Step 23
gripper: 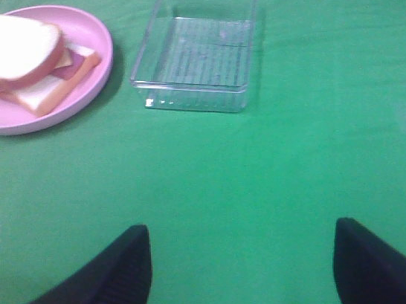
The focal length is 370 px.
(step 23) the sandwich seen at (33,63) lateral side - left
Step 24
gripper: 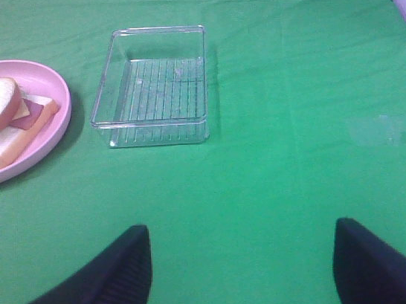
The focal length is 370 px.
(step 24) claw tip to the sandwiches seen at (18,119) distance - 428 mm
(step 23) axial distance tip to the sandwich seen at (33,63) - 333 mm
